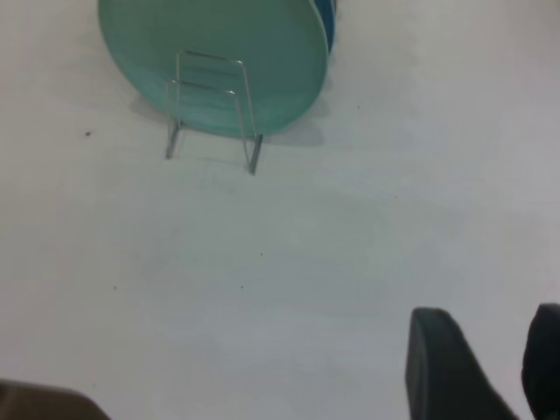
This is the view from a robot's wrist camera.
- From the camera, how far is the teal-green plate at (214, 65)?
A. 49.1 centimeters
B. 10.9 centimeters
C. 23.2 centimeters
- A
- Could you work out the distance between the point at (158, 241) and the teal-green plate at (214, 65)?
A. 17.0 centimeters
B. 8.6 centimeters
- A
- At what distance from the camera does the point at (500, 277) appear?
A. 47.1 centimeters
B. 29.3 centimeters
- A
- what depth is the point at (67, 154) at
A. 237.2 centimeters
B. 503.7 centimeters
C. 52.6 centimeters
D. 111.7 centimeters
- C
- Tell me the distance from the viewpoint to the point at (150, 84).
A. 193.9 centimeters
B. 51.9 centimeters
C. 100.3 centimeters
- B
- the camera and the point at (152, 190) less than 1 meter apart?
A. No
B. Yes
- B
